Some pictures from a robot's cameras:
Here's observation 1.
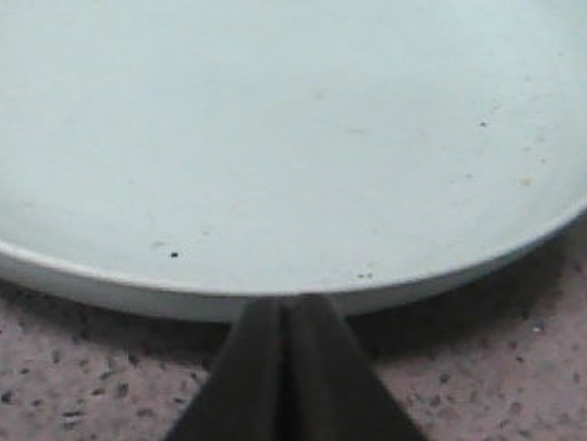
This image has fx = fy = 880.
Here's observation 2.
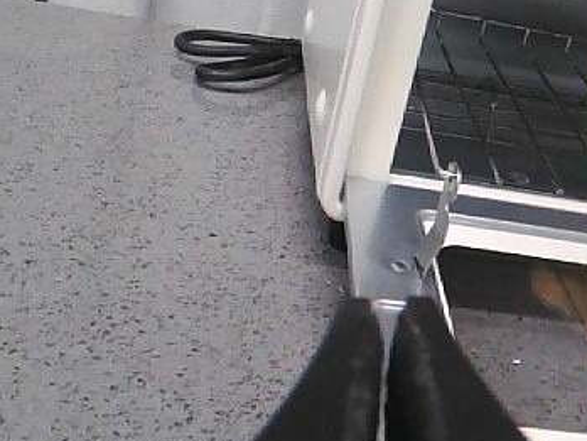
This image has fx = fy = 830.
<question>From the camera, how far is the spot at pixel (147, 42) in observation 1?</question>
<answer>roughly 22.9 centimeters</answer>
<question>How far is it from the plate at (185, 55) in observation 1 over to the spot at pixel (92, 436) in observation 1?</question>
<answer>roughly 11.0 centimeters</answer>
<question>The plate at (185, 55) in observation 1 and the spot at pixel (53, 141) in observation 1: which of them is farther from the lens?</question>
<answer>the plate at (185, 55) in observation 1</answer>
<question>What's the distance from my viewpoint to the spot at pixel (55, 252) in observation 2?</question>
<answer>roughly 33.6 centimeters</answer>
